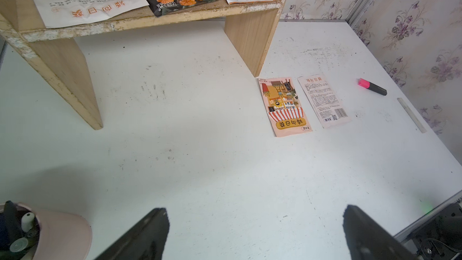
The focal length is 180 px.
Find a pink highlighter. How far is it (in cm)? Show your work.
Pixel: (372, 87)
Edge pixels: (358, 80), (386, 93)
Size in pixels = √((386 - 358)² + (93 - 80)²) = 31 px
True size ≈ 10.9 cm
Distance from the camera = focal length · true size / size in pixels = 180 · 10.9 / 31 = 63.3 cm
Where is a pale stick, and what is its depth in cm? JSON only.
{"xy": [412, 115], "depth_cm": 63.1}
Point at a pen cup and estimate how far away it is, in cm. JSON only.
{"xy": [54, 239], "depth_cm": 20.8}
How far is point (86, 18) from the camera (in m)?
0.220
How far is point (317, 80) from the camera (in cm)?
60.0
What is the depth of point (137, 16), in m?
0.245
